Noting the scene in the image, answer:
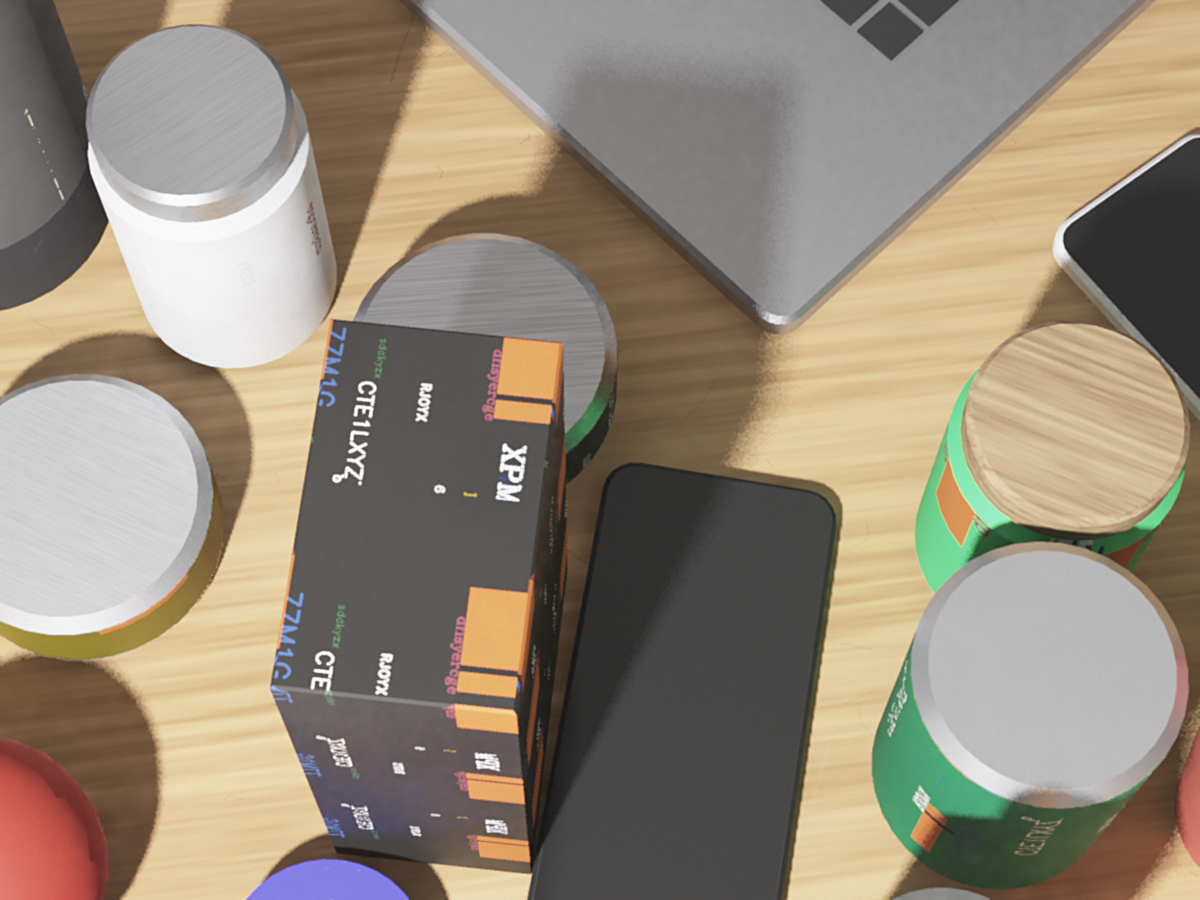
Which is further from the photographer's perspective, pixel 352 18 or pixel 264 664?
pixel 352 18

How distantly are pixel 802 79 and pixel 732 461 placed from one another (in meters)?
0.136

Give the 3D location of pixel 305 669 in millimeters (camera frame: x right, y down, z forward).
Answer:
(-70, 52, 599)

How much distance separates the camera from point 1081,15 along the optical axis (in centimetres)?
85.8

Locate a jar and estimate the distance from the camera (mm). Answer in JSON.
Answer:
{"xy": [212, 194], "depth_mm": 714}

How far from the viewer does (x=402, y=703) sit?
1.960ft

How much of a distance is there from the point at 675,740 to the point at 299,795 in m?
0.116

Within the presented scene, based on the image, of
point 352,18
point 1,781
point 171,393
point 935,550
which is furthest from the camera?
point 352,18

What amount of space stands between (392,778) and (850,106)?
0.993 feet

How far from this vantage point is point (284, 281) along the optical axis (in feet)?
2.537

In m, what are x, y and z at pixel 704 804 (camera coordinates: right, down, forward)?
(0.031, 0.107, 0.759)

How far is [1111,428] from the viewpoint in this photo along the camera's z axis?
70.1cm

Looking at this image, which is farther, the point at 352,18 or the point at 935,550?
the point at 352,18

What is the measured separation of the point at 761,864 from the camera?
2.468 feet

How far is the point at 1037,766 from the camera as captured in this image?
0.659 metres

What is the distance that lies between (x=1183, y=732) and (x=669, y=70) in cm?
27.5

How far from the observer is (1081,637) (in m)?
0.672

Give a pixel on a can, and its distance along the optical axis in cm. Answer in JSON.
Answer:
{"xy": [1026, 714], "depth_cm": 66.4}

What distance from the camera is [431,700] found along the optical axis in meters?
0.596
